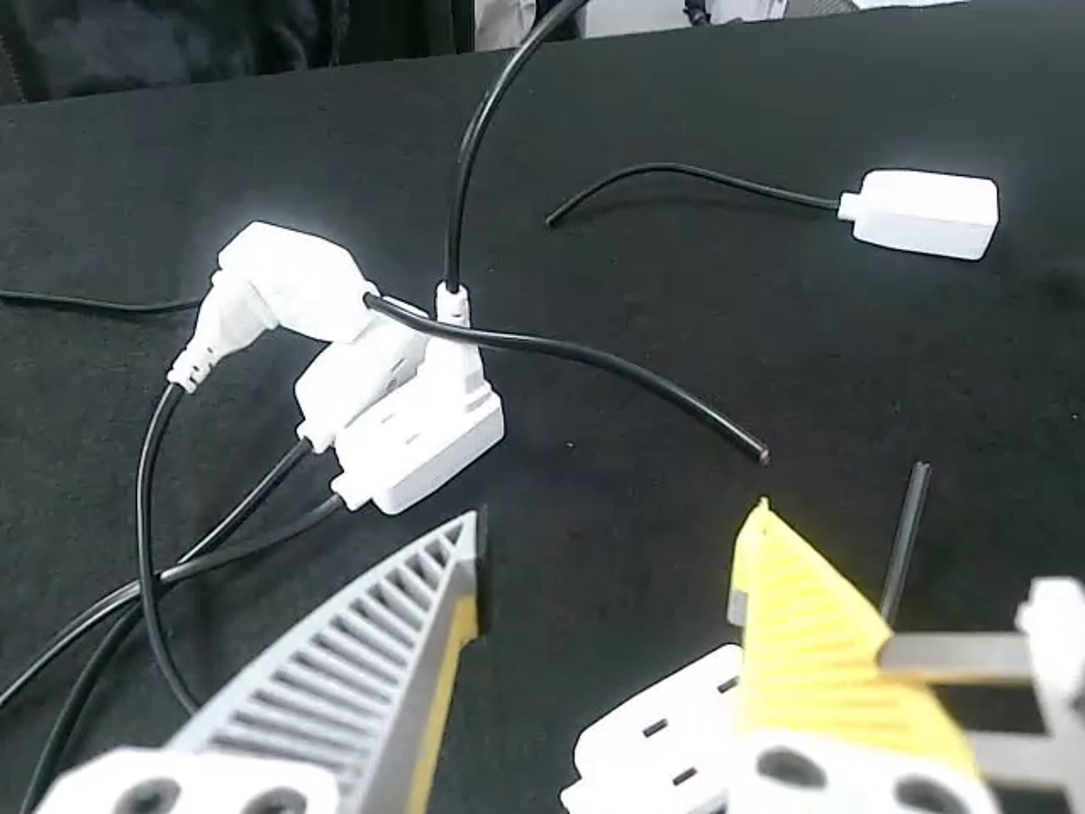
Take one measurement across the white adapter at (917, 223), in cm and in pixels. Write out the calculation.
Physical size ≈ 3.2 cm
Endpoints: (914, 251), (923, 172)
Size in pixels = sqrt((923 - 914)^2 + (251 - 172)^2) = 80 px
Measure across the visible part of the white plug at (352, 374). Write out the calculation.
Physical size ≈ 2.3 cm
Endpoints: (329, 347), (375, 402)
Size in pixels = sqrt((375 - 329)^2 + (402 - 347)^2) = 72 px
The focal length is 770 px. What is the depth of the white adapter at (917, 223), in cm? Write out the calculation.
Distance from the camera = focal length * physical size / size in pixels = 770 * 3.2 / 80 = 30.8 cm
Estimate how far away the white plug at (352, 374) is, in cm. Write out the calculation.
Distance from the camera = focal length * physical size / size in pixels = 770 * 2.3 / 72 = 24.6 cm
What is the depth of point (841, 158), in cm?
36.0
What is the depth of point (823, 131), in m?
0.373
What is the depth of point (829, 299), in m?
0.303
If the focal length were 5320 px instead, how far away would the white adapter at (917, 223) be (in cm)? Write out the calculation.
Distance from the camera = focal length * physical size / size in pixels = 5320 * 3.2 / 80 = 212.8 cm
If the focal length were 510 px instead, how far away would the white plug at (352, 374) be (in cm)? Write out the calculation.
Distance from the camera = focal length * physical size / size in pixels = 510 * 2.3 / 72 = 16.3 cm
